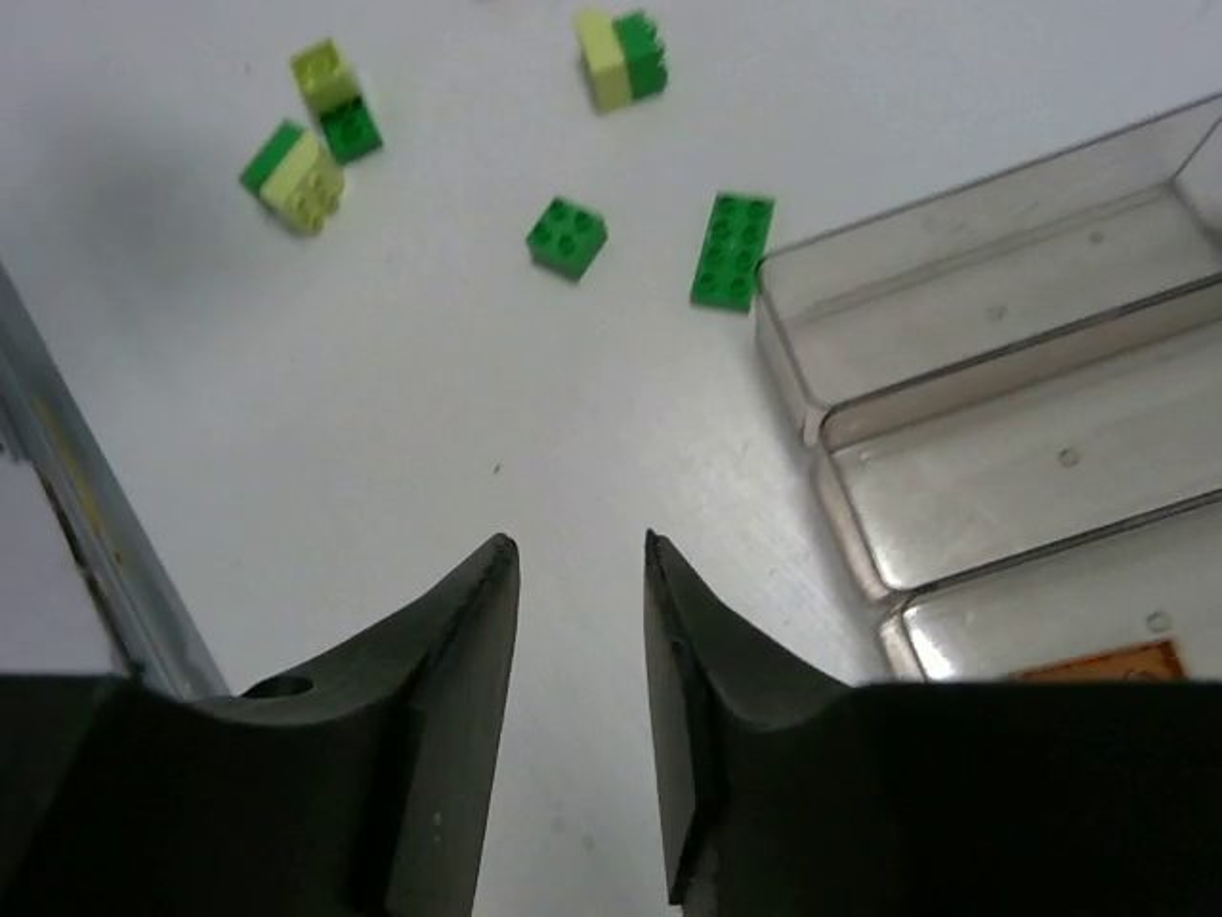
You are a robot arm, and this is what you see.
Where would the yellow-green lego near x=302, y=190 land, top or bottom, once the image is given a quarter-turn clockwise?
top
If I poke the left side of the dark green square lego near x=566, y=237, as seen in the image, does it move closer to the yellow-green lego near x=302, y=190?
no
